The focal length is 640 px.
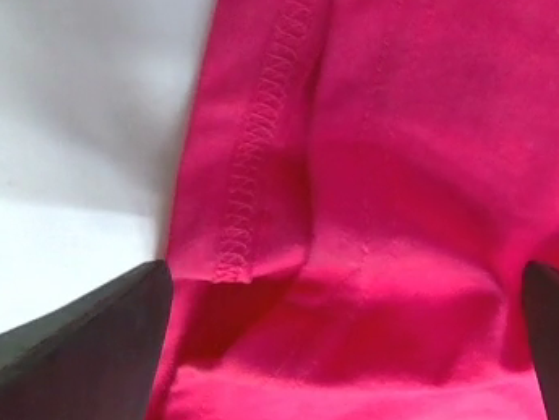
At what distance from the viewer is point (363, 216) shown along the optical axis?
0.506 ft

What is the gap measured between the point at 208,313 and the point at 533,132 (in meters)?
0.10

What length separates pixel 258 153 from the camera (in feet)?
0.50

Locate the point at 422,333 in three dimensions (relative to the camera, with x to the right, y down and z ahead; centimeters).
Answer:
(4.0, 3.4, 17.5)

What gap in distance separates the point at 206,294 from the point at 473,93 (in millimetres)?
95

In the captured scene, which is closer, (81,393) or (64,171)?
(81,393)

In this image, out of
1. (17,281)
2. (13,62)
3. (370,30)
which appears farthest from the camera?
(17,281)

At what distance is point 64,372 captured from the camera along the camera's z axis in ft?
0.32

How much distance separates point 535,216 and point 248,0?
0.08 meters

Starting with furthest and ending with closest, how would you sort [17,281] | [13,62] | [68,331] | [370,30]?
1. [17,281]
2. [13,62]
3. [370,30]
4. [68,331]

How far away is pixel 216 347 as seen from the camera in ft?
0.62

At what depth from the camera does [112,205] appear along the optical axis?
17.2 centimetres

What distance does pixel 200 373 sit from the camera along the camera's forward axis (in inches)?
7.65

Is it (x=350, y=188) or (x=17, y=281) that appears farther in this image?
(x=17, y=281)

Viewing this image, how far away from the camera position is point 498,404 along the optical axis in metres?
0.20

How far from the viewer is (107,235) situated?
7.09 inches

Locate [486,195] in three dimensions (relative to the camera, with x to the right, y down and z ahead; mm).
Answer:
(50, -4, 149)

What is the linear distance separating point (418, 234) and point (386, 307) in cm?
2.9

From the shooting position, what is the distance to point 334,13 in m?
0.13

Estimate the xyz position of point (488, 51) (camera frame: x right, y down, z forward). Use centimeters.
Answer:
(4.3, -3.3, 12.6)

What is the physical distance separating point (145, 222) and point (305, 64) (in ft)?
0.22

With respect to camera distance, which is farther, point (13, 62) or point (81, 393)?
point (13, 62)

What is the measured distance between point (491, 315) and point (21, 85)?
0.13m
